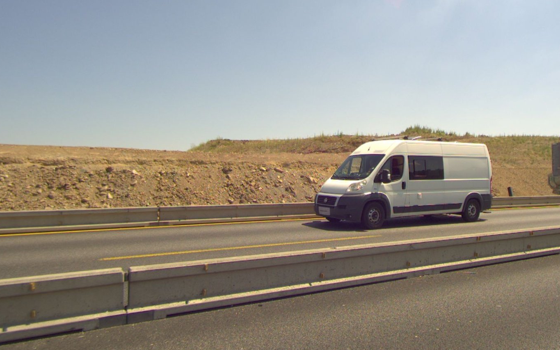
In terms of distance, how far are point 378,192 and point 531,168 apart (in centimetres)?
6636

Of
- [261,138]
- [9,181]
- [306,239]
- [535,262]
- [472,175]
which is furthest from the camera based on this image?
[261,138]

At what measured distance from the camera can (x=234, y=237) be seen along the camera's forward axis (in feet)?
28.9

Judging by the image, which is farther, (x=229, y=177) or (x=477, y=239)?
(x=229, y=177)

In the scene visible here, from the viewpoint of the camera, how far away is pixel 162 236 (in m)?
8.82

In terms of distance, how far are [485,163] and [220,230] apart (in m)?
8.90

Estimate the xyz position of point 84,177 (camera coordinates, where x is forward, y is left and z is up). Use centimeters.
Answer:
(1569, 732, -7)

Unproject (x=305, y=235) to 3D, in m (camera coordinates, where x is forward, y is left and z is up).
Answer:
(9.03, -0.57, -1.31)

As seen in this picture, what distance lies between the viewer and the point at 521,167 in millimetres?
63571

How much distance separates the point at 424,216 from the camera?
1280cm

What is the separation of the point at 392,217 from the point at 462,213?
4.04m

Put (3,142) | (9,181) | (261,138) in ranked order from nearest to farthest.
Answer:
(9,181), (3,142), (261,138)

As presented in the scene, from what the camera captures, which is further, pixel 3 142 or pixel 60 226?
pixel 3 142

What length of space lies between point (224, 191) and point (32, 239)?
347 inches

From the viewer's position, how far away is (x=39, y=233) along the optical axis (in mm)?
9207

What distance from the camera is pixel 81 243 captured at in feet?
26.0

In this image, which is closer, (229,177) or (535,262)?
(535,262)

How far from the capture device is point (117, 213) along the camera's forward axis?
10710mm

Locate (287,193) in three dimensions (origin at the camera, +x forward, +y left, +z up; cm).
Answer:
(1801, -35, -77)

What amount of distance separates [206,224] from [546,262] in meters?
7.63

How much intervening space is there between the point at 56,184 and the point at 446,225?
13261mm

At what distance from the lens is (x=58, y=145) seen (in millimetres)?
36604

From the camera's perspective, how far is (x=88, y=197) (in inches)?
585
